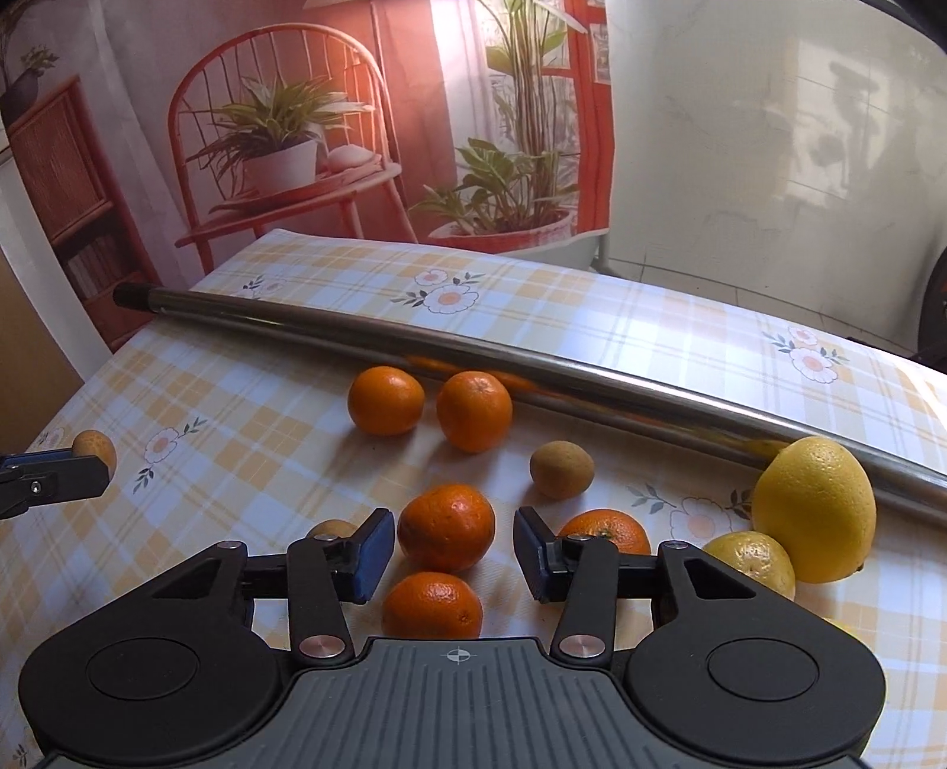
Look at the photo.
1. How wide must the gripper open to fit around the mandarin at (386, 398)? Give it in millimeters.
39
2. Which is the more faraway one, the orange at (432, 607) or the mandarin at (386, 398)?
mandarin
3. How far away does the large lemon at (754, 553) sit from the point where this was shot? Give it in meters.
0.118
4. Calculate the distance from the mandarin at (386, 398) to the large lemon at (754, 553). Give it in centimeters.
17.5
